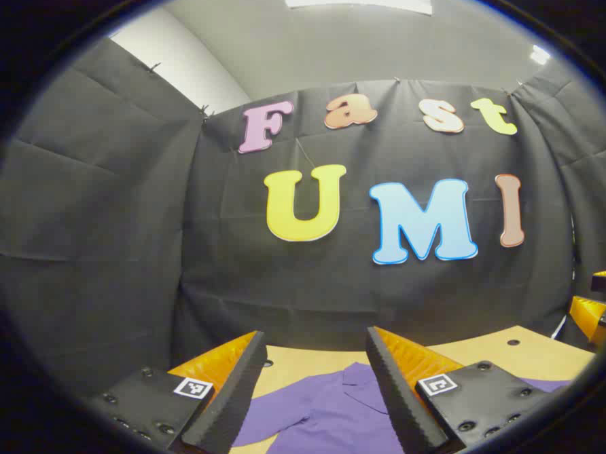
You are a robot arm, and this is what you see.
- So how far away from us is the spot at x=340, y=76 in this picture (centimeters)? Answer in JSON.
- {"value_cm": 100.4}
- i need the depth for the spot at x=330, y=300
(in centimeters) Answer in JSON.
- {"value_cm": 65.0}
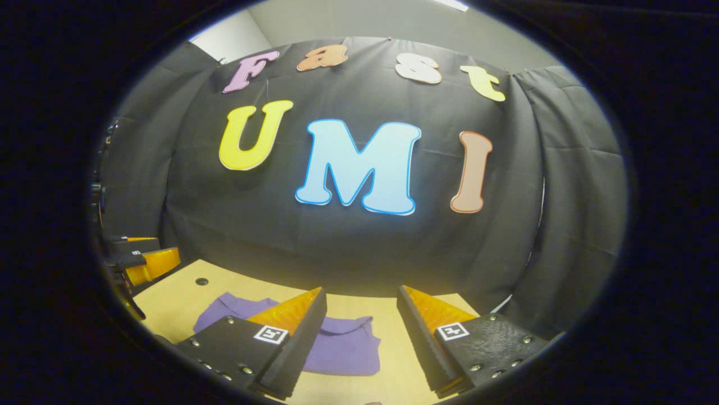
- So how far away from us is the spot at x=241, y=164 in this picture (centimeters)? Answer in JSON.
- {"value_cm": 50.6}
- i need the depth for the spot at x=501, y=172
(in centimeters) Answer in JSON.
- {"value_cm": 49.8}
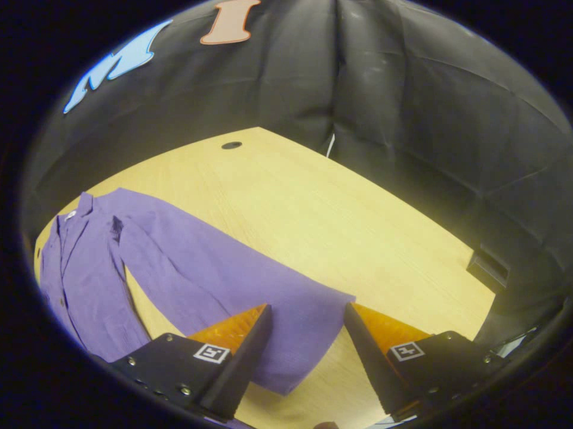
- So how far away from us is the spot at x=285, y=266 in this picture (centimeters)? Answer in JSON.
- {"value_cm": 17.8}
- i need the depth for the spot at x=391, y=285
(in centimeters) Answer in JSON.
- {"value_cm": 15.4}
